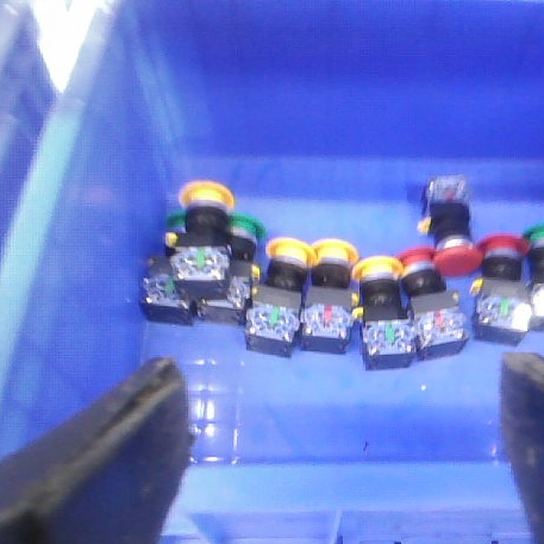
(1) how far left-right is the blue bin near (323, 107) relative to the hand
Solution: Around 0.008 m to the left.
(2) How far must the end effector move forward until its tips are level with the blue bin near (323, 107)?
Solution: Approx. 0.374 m.
